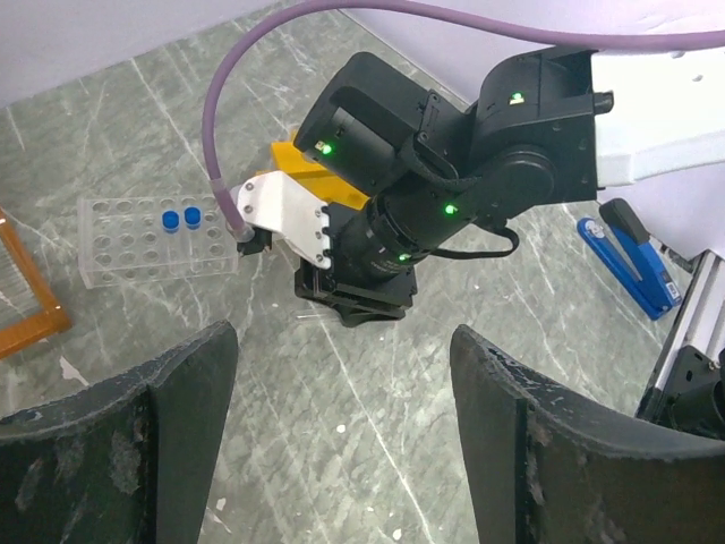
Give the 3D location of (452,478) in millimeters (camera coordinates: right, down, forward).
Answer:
(79, 181, 426)

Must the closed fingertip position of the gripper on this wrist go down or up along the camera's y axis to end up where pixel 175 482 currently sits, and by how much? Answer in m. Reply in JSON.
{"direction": "down", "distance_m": 0.025}

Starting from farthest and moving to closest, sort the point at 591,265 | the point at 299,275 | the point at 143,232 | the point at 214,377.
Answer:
the point at 591,265 → the point at 143,232 → the point at 299,275 → the point at 214,377

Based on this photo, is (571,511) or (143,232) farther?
(143,232)

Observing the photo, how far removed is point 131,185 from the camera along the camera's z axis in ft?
1.635

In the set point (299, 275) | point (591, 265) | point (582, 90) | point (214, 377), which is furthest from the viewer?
point (591, 265)

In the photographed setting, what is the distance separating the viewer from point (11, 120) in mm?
501

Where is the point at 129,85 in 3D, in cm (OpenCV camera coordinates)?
(-27.2, -21.7, 56.8)

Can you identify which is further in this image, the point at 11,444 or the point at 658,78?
the point at 658,78

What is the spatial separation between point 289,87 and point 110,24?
21.3 cm

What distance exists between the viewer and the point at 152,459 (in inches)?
3.51

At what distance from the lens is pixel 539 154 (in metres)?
0.244

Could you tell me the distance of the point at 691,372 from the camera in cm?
54.8

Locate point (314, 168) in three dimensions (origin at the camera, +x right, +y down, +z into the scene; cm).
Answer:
(-4.4, -9.5, 44.9)

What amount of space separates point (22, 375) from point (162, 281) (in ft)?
0.432

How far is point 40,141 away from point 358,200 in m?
0.334

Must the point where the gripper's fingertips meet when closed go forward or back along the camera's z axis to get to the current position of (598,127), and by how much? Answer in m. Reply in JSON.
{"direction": "forward", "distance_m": 0.087}

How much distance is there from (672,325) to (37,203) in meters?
0.713

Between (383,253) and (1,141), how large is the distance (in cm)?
42.3

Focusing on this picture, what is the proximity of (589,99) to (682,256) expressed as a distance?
0.585 metres

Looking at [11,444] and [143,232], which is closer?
[11,444]

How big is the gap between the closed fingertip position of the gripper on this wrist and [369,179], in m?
0.166

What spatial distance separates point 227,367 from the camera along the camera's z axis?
13.8 centimetres

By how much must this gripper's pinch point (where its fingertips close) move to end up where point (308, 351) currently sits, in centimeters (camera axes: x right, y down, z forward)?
(-4.4, 5.6, 30.5)

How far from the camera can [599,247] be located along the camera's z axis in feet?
2.031

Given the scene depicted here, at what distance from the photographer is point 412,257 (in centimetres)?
34.1

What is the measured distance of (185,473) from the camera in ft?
0.347
